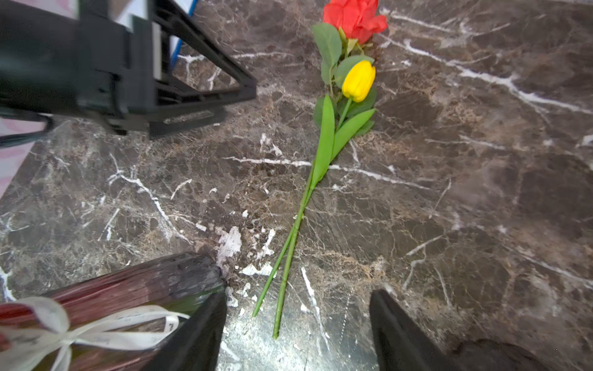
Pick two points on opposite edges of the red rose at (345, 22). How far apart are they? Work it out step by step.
True size ~ 8.1 cm
Opposite edges: (324, 22), (386, 22)
Apparent size = 386 - 324 = 62 px
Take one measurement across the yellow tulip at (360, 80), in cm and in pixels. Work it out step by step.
True size ~ 3.3 cm
Opposite edges: (347, 74), (371, 86)
Apparent size = sqrt((371 - 347)**2 + (86 - 74)**2) = 27 px
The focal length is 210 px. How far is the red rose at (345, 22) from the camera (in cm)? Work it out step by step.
Depth = focal length * true size / apparent size = 210 * 8.1 / 62 = 27.4 cm
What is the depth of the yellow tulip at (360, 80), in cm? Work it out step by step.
Depth = focal length * true size / apparent size = 210 * 3.3 / 27 = 25.7 cm
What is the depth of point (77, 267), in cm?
32.1
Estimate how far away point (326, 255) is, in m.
0.25
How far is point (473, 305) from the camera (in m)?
0.21
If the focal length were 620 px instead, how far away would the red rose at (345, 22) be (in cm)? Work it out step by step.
Depth = focal length * true size / apparent size = 620 * 8.1 / 62 = 81.0 cm
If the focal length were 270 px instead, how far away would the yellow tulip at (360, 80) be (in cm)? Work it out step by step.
Depth = focal length * true size / apparent size = 270 * 3.3 / 27 = 33.0 cm
